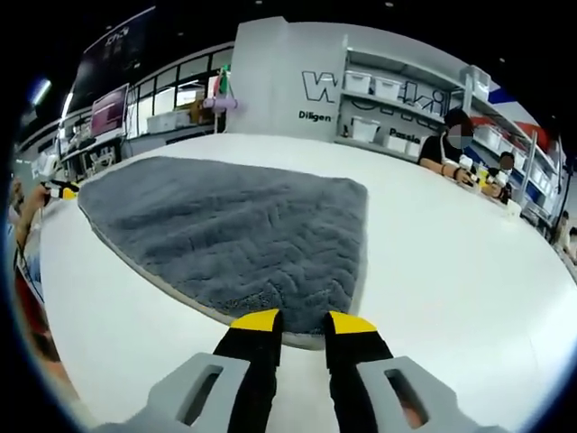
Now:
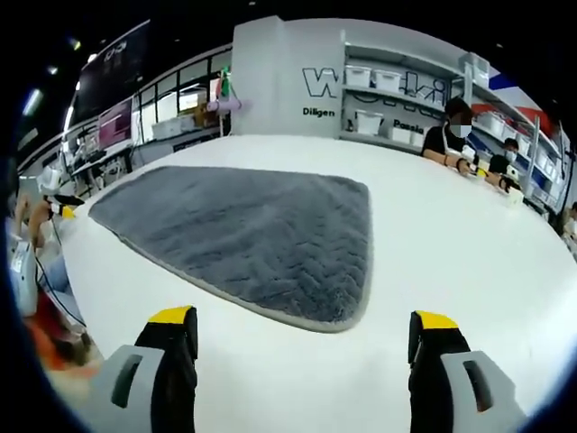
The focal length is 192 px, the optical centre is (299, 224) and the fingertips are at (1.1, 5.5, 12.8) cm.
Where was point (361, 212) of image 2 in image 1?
[356, 212]
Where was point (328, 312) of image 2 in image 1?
[305, 322]
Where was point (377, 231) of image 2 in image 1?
[372, 233]
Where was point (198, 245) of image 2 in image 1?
[162, 238]
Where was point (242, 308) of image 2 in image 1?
[199, 313]
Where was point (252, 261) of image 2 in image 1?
[218, 258]
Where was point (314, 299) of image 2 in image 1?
[288, 307]
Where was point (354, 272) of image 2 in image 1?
[343, 278]
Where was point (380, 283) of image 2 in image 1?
[374, 292]
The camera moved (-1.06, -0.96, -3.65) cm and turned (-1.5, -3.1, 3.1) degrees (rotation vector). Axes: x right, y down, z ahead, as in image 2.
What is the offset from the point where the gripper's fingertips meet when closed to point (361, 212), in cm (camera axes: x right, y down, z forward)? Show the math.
In image 1: (356, 212)
Lens distortion: small
With the camera's turn undone = (356, 212) rotated by (1.5, 3.1, -3.1) degrees = (367, 203)
Disparity in y = 203 - 212 = -9 px, too small to triangulate
Depth by eye ≈ 29.3 cm
Right of the camera ≈ 9.9 cm
Down from the camera ≈ -2.0 cm
Offset = (right, down, depth) - fingertips = (9.9, -2.0, 29.3) - (1.1, 5.5, 12.8) = (8.8, -7.5, 16.5) cm
Between the fingers? no
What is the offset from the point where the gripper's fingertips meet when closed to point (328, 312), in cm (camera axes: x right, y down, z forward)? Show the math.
In image 1: (305, 322)
Lens distortion: too large to triangulate
Depth by eye ≈ 15.4 cm
Right of the camera ≈ 2.6 cm
Down from the camera ≈ 7.7 cm
Offset = (right, down, depth) - fingertips = (2.6, 7.7, 15.4) - (1.1, 5.5, 12.8) = (1.5, 2.2, 2.6) cm
Between the fingers? no
